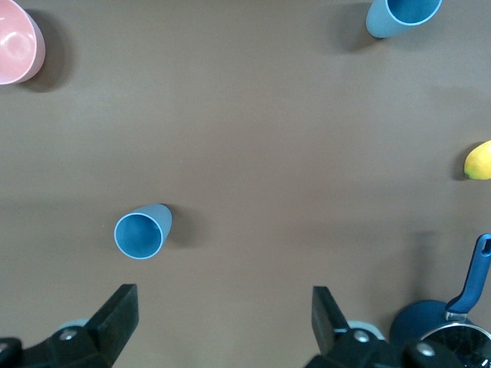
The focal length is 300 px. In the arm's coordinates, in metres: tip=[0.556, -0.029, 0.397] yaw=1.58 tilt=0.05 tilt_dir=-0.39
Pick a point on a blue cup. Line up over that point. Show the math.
Blue cup: at (142, 230)
Where the gripper would land: (243, 182)
Error right in the picture ≈ -0.185 m
Error up in the picture ≈ -0.080 m
Picture right, in the arm's axes = (cos(yaw), sin(yaw)) = (cos(1.58), sin(1.58)) = (-0.009, 1.000)
Picture up, in the arm's axes = (-sin(yaw), cos(yaw)) = (-1.000, -0.009)
Move = error right · picture right + error up · picture up = -0.185 · (-0.009, 1.000) + (-0.080) · (-1.000, -0.009) = (0.082, -0.184) m
Target = tip + move = (0.556, -0.029) + (0.082, -0.184) = (0.638, -0.213) m
Distance to move = √(0.082² + (-0.184)²) = 0.201 m
Lined up before moving (within 0.02 m)? 0.201 ≥ 0.02, so no
